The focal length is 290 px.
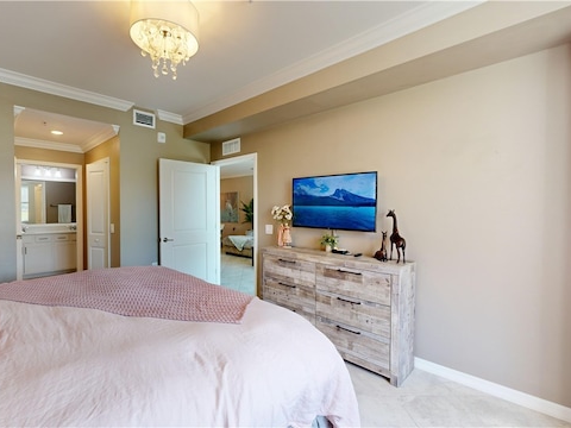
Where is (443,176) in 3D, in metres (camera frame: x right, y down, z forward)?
(1.22, -0.30, 2.45)

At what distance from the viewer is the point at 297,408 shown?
1174 mm

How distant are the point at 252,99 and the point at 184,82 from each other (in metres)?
0.71

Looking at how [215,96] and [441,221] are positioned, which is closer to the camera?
[441,221]

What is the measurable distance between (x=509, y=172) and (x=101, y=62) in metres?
3.35

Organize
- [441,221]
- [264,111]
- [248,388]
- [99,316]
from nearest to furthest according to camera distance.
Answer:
[248,388]
[99,316]
[441,221]
[264,111]

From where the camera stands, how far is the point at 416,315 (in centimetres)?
258

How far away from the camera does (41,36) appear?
199 centimetres

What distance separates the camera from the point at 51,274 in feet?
16.0

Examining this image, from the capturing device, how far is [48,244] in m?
4.84

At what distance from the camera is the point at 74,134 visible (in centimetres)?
392

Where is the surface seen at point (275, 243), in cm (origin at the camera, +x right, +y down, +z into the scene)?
(-15, 36, 357)

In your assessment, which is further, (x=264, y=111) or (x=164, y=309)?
(x=264, y=111)

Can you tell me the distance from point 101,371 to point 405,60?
97.7 inches

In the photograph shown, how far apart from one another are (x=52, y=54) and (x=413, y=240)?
3.43 metres

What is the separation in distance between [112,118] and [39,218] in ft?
11.7

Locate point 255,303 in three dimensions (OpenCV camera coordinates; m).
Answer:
(-0.17, 0.48, 1.55)

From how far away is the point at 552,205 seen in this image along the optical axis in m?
2.08

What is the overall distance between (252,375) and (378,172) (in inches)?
85.8

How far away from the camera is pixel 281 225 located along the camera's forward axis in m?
3.39

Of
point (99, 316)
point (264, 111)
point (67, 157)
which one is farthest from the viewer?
point (67, 157)

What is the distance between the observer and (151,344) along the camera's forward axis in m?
1.07

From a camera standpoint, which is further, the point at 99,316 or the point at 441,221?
the point at 441,221
